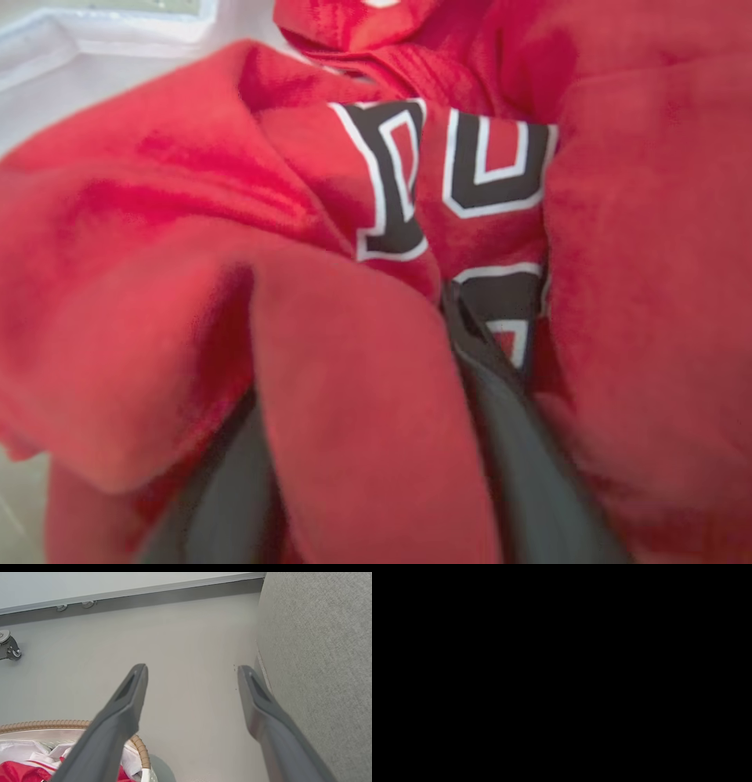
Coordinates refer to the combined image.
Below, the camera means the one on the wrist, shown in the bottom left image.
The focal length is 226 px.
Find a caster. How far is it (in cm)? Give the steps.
Location: (5, 649)
Opposite edges: (9, 636), (9, 658)
Apparent size = 658 - 636 = 22 px
Actual size ≈ 6.0 cm
Distance from the camera = focal length * actual size / apparent size = 226 * 6.0 / 22 = 61.6 cm
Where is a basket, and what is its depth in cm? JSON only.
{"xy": [27, 725], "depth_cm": 32.0}
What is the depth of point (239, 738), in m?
0.409
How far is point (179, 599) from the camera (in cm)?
68.0
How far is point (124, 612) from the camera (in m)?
0.682
